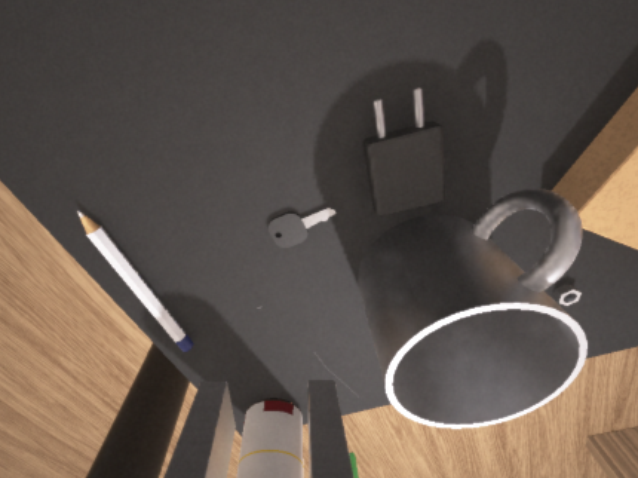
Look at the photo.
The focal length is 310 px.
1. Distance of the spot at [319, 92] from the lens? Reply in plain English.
Measured from the camera, the spot at [319, 92] is 6.2 in away.
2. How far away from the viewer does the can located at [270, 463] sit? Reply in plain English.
Measured from the camera, the can located at [270, 463] is 9.3 in away.
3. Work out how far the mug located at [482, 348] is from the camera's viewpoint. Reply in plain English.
The mug located at [482, 348] has a depth from the camera of 8.0 in.
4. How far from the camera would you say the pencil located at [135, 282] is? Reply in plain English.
The camera sees the pencil located at [135, 282] at a depth of 7.8 in.
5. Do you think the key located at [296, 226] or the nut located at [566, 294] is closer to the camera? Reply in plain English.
In the depth comparison of the key located at [296, 226] and the nut located at [566, 294], the closer one is the key.
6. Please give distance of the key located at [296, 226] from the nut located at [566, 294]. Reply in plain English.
Between the key located at [296, 226] and the nut located at [566, 294], the distance is 7.6 in.
